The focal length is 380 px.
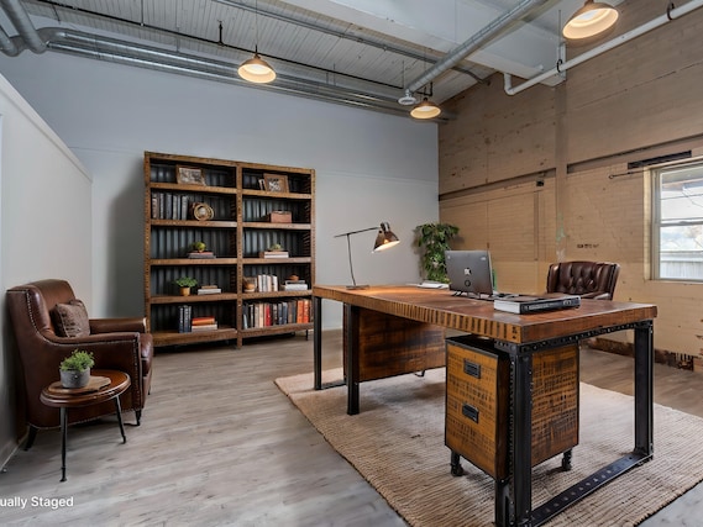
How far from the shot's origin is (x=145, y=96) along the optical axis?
470cm

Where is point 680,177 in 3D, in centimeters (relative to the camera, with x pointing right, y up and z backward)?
(335, 88, -384)

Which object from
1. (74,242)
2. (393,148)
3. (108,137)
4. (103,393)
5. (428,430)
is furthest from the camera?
(393,148)

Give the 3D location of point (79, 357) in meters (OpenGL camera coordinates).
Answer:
(-1.44, -0.50, -2.03)

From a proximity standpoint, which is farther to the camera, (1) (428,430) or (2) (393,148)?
(2) (393,148)

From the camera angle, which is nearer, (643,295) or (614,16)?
(614,16)

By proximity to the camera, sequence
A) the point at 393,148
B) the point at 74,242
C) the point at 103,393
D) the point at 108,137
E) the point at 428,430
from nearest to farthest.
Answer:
the point at 103,393 < the point at 428,430 < the point at 74,242 < the point at 108,137 < the point at 393,148

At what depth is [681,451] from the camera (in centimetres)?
209

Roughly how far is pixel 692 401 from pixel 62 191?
17.5ft

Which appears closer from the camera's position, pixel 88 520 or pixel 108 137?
pixel 88 520

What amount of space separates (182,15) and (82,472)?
4406 mm

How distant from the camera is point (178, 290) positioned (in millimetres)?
4560

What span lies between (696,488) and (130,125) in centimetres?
585

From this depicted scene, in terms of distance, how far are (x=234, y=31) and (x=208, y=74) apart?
593 mm

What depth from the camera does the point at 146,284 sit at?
4.23 metres

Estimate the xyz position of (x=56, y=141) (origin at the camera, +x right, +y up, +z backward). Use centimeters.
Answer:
(-237, 98, -308)

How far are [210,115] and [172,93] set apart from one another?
0.50m

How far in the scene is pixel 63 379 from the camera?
6.57ft

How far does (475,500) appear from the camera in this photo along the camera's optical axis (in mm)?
1703

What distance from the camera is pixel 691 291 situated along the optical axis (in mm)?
3670

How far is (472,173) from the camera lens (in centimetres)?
603

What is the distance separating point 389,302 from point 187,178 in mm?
3418

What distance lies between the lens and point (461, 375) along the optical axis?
1.75m
